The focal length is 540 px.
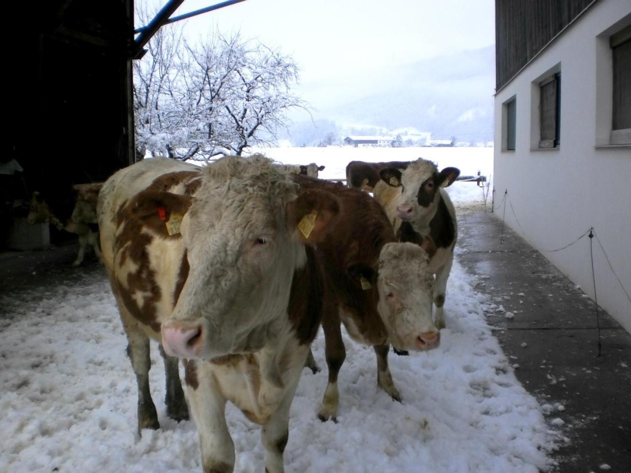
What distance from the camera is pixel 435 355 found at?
4980 millimetres

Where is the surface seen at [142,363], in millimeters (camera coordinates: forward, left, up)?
(3793, 1227, -898)

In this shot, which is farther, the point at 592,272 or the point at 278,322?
the point at 592,272

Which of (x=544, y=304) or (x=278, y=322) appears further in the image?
(x=544, y=304)

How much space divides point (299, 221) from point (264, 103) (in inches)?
840

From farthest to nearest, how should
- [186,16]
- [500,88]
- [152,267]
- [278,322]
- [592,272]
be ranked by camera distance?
[500,88]
[186,16]
[592,272]
[152,267]
[278,322]

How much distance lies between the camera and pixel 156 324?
3.09 m

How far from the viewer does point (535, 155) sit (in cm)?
972

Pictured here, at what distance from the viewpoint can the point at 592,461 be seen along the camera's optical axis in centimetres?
328

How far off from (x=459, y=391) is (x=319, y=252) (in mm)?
1579

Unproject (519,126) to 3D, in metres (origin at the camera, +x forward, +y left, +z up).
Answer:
(11.34, -4.31, 2.32)

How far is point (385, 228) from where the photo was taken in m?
4.13

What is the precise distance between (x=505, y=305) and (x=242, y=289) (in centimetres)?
514

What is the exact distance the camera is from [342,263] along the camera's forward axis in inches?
159

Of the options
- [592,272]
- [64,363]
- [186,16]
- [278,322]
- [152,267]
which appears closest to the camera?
[278,322]

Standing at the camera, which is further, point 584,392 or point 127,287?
point 584,392

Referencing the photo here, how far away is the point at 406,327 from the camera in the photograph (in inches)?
138

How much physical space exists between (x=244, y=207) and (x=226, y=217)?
0.28 ft

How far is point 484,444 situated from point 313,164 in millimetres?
8340

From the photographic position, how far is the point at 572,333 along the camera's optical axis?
5.34 meters

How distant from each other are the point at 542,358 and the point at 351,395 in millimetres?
1910

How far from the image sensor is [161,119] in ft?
70.7

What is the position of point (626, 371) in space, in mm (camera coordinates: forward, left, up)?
(4402, -2555, -1113)
